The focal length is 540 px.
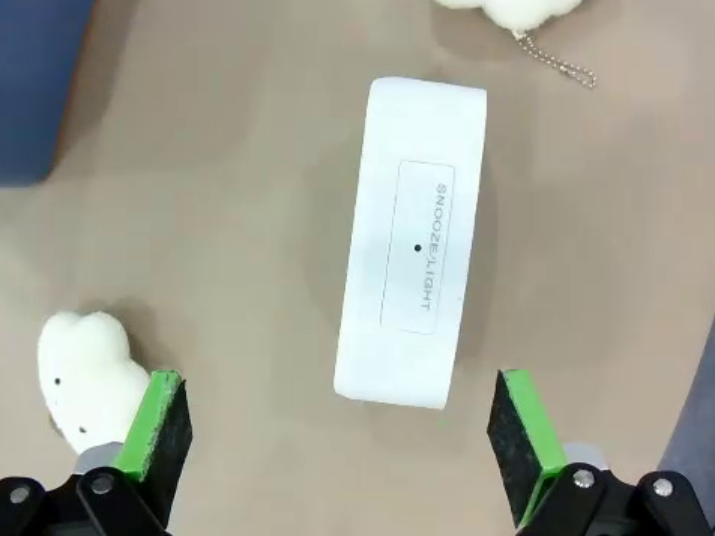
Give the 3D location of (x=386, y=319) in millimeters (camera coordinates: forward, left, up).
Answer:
(210, -11, -20)

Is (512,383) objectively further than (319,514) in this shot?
No

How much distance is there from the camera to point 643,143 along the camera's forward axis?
25.2cm

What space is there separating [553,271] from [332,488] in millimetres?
172

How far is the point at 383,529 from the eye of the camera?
0.295 m

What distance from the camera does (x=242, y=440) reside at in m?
0.307

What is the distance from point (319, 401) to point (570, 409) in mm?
137

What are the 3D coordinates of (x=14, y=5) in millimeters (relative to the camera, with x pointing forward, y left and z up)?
(227, 183, 141)

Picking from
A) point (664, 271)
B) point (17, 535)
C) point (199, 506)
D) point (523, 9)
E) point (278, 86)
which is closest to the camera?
point (17, 535)

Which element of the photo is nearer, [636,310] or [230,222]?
[636,310]

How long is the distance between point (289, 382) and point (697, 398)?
3.873 feet

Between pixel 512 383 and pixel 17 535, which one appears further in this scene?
pixel 512 383

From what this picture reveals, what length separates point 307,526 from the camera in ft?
0.996

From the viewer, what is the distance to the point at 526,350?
27.2 cm

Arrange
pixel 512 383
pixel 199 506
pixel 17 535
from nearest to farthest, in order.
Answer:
pixel 17 535, pixel 512 383, pixel 199 506

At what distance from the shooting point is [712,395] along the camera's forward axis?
107.9cm

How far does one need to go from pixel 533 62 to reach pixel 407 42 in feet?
0.221

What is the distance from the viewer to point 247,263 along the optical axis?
0.973ft

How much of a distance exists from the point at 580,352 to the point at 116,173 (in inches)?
11.26

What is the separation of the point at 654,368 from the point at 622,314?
0.119 feet

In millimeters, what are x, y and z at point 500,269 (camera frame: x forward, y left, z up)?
(271, -73, -1)

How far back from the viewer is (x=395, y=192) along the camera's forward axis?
206mm

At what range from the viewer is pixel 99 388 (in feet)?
0.914
